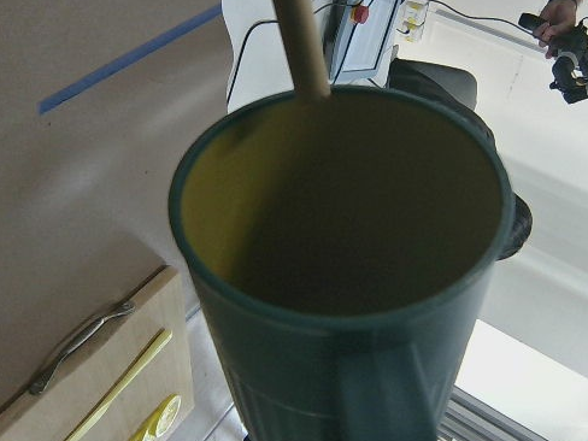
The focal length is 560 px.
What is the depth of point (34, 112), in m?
0.383
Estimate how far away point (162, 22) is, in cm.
45.3
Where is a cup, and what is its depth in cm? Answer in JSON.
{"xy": [328, 260], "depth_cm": 18.8}
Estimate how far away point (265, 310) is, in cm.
10.4
